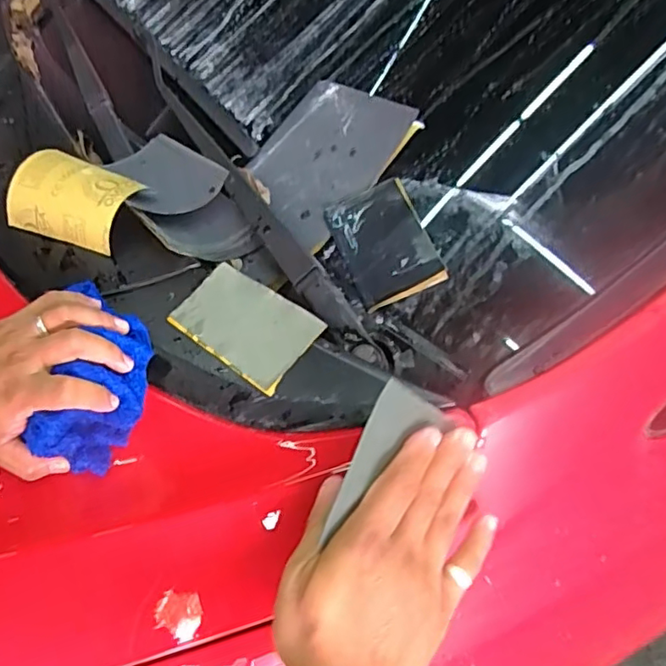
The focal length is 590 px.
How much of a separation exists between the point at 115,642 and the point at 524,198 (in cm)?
46.7

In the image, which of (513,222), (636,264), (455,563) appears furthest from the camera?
(513,222)

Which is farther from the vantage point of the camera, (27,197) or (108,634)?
(27,197)

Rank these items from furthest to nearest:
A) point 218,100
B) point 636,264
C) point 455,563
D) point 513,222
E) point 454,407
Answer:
point 218,100
point 513,222
point 636,264
point 454,407
point 455,563

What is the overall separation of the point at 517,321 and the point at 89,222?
1.229 ft

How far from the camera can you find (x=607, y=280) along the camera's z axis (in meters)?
0.476

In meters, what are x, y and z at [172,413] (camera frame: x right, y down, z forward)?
(-0.128, 0.064, 0.444)

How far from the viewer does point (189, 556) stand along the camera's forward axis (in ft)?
1.305

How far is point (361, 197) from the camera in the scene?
56.5cm

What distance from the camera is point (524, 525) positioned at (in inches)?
17.20

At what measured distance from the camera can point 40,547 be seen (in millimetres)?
392

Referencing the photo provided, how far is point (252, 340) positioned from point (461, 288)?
174 mm

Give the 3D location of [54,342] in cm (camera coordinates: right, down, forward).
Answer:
(-20.8, 0.7, 41.0)

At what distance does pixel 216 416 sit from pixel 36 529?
0.530 ft

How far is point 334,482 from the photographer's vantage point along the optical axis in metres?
0.366

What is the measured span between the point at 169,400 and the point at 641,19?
1.626 ft

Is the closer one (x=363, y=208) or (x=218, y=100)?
(x=363, y=208)

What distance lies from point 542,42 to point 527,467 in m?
0.377

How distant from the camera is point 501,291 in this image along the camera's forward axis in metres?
0.500

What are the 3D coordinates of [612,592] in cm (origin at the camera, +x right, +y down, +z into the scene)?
(22.0, 21.5, 51.5)

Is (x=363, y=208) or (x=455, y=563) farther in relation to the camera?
(x=363, y=208)

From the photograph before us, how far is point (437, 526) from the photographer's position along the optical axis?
0.377 m

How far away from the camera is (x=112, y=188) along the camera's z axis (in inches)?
21.03
